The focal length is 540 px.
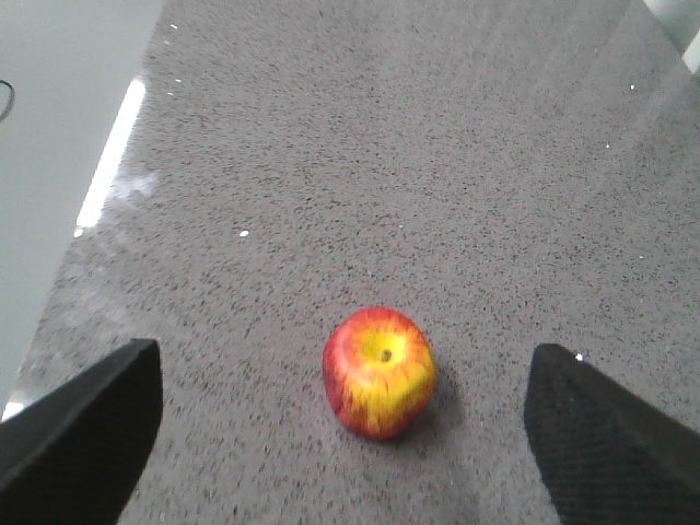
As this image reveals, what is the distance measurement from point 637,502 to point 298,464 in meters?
0.299

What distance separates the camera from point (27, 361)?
1.193ft

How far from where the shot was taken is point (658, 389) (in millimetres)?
418

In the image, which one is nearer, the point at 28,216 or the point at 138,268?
the point at 138,268

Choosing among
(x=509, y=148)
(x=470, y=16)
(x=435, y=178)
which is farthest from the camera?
(x=470, y=16)

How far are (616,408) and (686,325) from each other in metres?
0.449

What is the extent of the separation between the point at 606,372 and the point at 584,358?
1.8cm

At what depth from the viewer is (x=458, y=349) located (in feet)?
1.364

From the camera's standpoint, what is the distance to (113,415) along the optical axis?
0.309 feet

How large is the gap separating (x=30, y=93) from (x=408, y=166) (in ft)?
4.998

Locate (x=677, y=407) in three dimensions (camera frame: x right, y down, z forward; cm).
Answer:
(24.9, 12.2, 41.1)

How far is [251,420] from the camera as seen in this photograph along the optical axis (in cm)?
35.9

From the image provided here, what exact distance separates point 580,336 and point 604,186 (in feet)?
0.638

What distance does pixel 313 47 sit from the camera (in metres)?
0.641

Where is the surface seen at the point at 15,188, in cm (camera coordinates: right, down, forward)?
(-87.2, -15.1, 142.9)

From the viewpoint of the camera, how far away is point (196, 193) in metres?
0.475

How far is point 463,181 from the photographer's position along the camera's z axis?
1.752 ft

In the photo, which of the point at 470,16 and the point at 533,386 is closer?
the point at 533,386

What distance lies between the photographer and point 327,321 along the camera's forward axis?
414 mm

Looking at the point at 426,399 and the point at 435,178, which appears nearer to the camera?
the point at 426,399

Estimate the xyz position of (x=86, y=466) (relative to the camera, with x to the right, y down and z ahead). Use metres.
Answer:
(-0.041, 0.035, 0.086)

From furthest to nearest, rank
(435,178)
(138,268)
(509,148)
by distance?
1. (509,148)
2. (435,178)
3. (138,268)

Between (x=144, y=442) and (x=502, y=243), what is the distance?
1.394 feet
